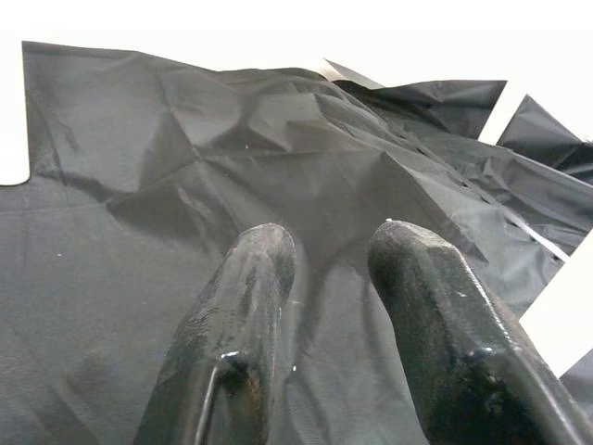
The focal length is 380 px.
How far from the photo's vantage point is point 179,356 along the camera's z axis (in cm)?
6.0

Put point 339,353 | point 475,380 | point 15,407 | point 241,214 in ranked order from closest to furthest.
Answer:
point 475,380 → point 15,407 → point 339,353 → point 241,214

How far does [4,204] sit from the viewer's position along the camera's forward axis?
22.1 centimetres

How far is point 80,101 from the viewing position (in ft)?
1.078

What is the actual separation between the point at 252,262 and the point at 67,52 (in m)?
0.421

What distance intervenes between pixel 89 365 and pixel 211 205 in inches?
5.29

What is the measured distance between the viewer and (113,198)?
0.820ft

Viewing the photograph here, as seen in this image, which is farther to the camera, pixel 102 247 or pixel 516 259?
pixel 516 259

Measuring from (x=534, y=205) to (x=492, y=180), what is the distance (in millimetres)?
53

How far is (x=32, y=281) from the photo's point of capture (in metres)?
0.184

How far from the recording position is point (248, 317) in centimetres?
6.4

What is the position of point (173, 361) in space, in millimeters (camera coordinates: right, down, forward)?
(-21, 23, 61)

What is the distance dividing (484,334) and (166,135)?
1.035 feet

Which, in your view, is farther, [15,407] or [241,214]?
[241,214]

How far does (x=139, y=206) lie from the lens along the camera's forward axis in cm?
25.0

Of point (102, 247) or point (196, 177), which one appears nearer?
point (102, 247)

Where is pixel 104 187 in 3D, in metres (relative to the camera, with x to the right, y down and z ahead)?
(-0.134, -0.022, 0.256)

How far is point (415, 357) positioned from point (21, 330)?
0.171 metres

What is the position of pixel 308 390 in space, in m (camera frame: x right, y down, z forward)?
(0.003, 0.076, 0.170)

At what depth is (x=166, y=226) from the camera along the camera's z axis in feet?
0.790

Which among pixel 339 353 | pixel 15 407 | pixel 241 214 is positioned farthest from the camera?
pixel 241 214

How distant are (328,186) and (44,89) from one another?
0.851ft

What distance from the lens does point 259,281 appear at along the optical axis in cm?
7.1
